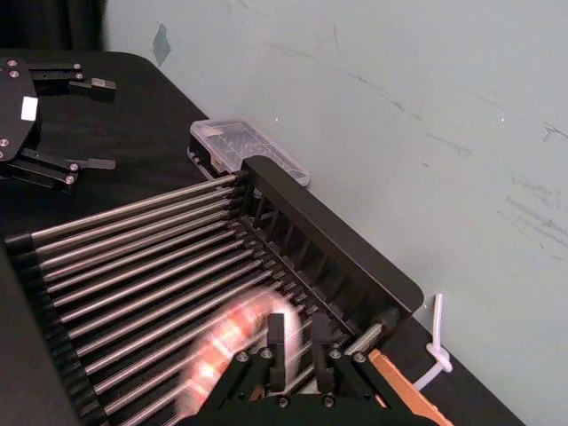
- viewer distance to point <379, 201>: 37.4 cm
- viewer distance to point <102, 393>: 23.4 cm
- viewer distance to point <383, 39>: 32.0 cm
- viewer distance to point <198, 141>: 44.8 cm
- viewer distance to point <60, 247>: 25.8 cm
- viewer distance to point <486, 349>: 32.6 cm
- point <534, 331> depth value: 29.1 cm
